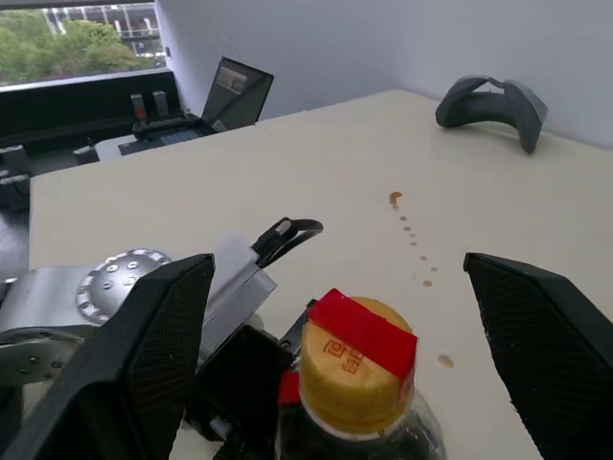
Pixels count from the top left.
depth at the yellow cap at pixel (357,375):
9.0 centimetres
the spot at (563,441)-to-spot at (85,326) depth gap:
11.1 centimetres
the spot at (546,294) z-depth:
7.2 centimetres
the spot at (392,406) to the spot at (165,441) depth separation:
2.3 centimetres
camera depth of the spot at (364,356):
9.4 centimetres
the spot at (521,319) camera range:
7.8 centimetres
